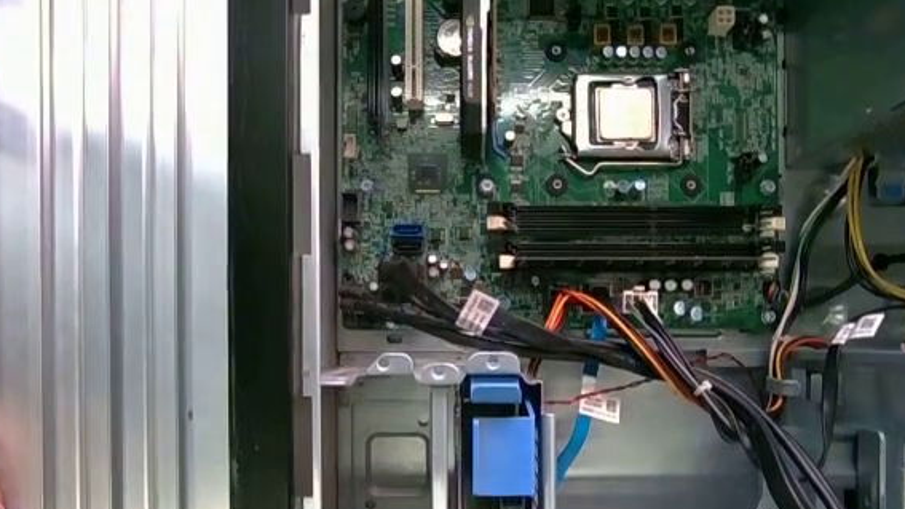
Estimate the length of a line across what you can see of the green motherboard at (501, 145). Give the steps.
Physical size ≈ 24.2 cm
Endpoints: (342, 145), (778, 145)
Size in the image = 778 − 342 = 436 px
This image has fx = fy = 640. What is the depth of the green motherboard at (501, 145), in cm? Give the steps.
Distance = focal length × physical size ÷ size in the image = 640 × 24.2 ÷ 436 = 35.5 cm
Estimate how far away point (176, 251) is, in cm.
36.7
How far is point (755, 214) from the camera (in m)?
0.337
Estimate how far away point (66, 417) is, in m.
0.368
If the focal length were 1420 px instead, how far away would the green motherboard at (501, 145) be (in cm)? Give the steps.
Distance = focal length × physical size ÷ size in the image = 1420 × 24.2 ÷ 436 = 78.8 cm
